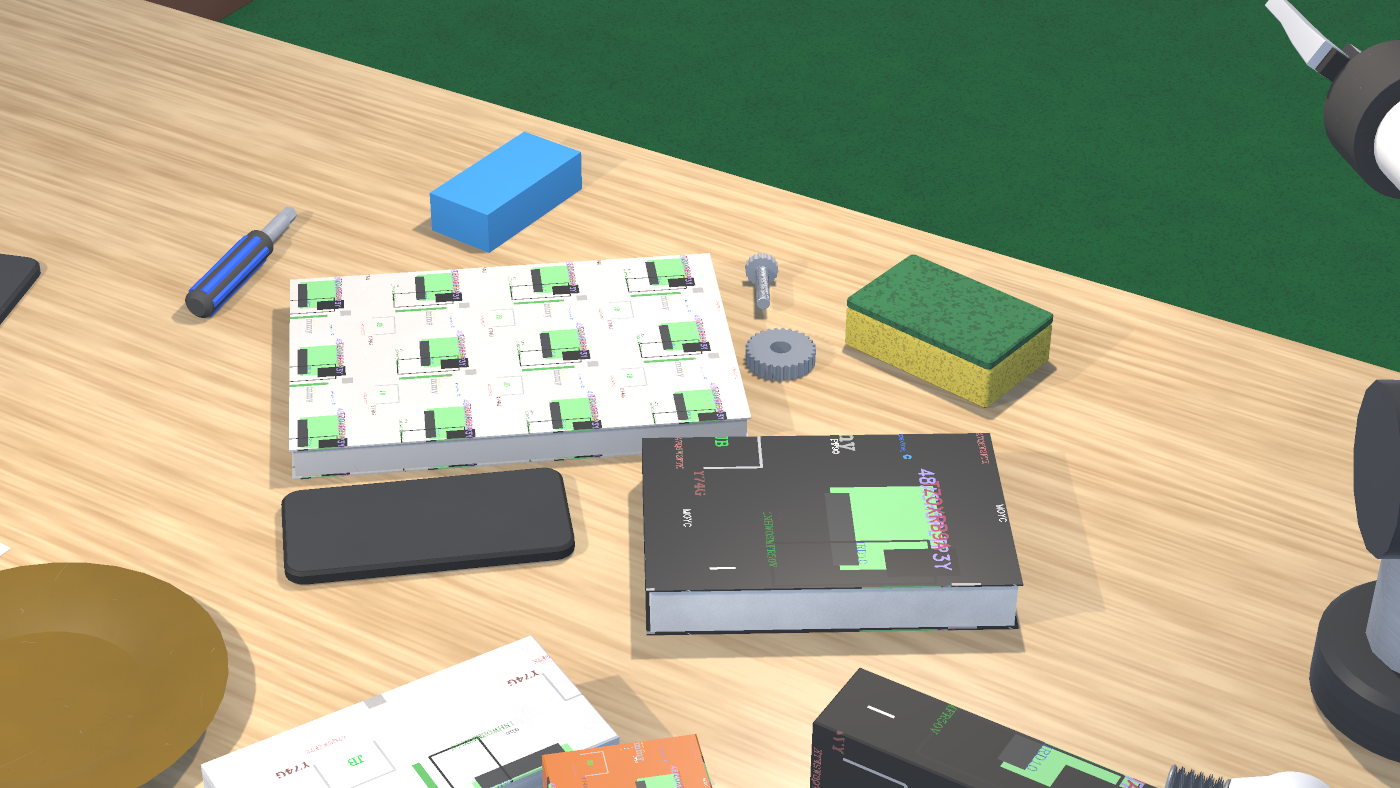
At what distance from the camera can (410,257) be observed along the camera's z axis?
146.9 cm

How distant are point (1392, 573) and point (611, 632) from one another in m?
0.36

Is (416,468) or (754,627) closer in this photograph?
(754,627)

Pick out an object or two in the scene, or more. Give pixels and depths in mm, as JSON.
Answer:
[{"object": "book", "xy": [826, 535], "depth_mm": 1212}, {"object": "sponge", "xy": [948, 330], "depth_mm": 1353}]

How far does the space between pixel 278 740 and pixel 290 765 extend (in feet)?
0.06

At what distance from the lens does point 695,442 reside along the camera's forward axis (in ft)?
4.18

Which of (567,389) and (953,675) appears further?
(567,389)

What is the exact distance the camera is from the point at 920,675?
1.17m

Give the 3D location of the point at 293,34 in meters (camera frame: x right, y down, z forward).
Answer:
(-0.585, -0.518, 3.567)

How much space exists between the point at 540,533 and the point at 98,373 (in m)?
0.29

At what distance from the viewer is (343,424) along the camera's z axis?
129.9 centimetres

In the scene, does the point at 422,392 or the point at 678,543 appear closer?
the point at 678,543

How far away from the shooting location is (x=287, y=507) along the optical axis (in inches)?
49.56

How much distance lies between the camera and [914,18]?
362.4 centimetres

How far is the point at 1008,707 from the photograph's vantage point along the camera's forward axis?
1153mm

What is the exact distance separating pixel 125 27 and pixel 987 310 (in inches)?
26.88

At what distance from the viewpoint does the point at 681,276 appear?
4.655 feet

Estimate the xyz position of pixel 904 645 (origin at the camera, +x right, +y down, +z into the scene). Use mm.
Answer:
(98, 121, 1188)
